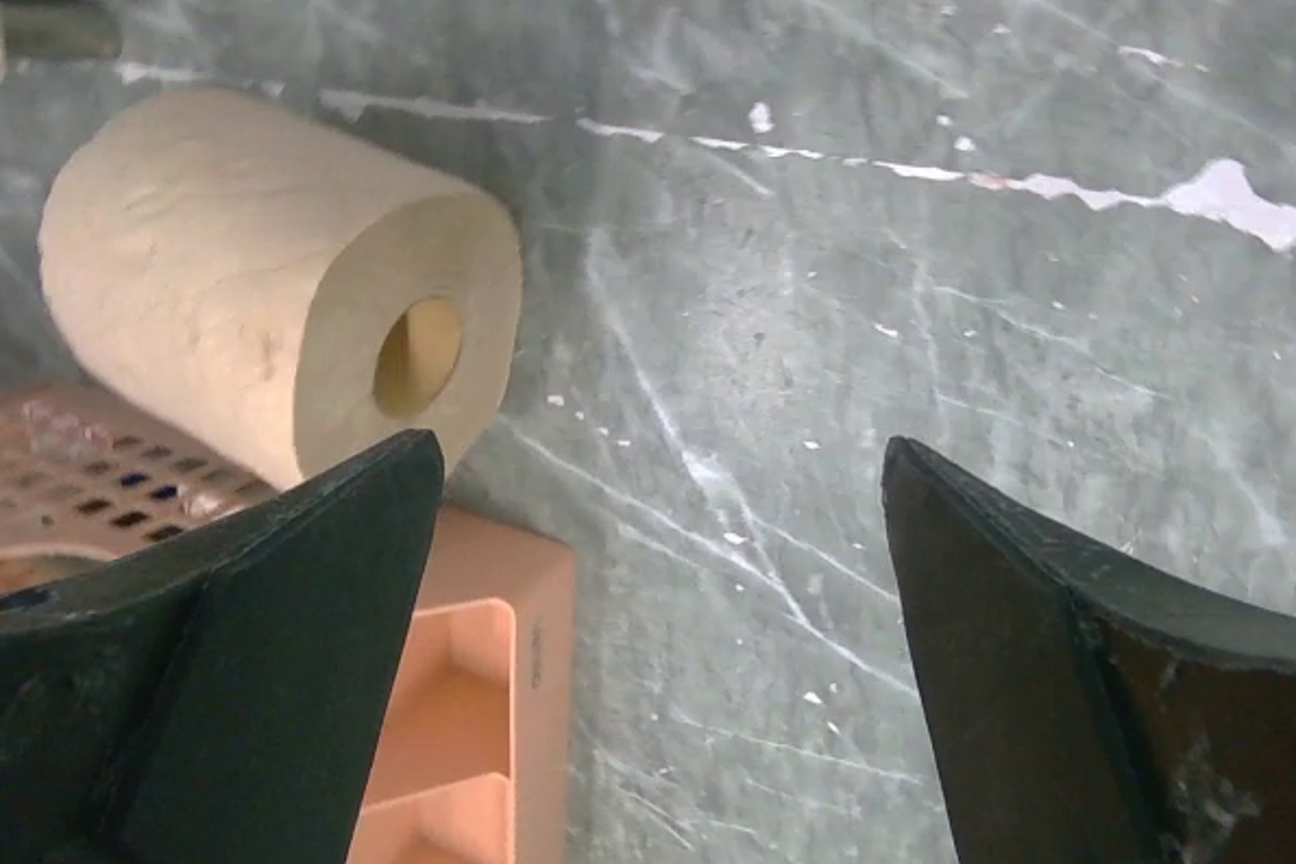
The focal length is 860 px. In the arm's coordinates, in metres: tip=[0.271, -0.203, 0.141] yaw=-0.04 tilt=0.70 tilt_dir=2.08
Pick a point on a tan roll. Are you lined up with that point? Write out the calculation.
Tan roll: at (297, 294)
Spot straight below the gripper: (872, 309)
Error right in the picture: about -0.126 m
Error up in the picture: about 0.014 m
Picture right, in the arm's axes = (cos(yaw), sin(yaw)) = (cos(-0.04), sin(-0.04)) = (0.999, -0.040)
Picture up, in the arm's axes = (-sin(yaw), cos(yaw)) = (0.040, 0.999)
Move = error right * picture right + error up * picture up = -0.126 * (0.999, -0.040) + 0.014 * (0.040, 0.999) = (-0.125, 0.019) m
Goal = tip + move = (0.271, -0.203) + (-0.125, 0.019) = (0.146, -0.184) m
Distance to move = sqrt((-0.125)^2 + 0.019^2) = 0.126 m
Lined up (within 0.02 m)? 0.126 >= 0.02, so no
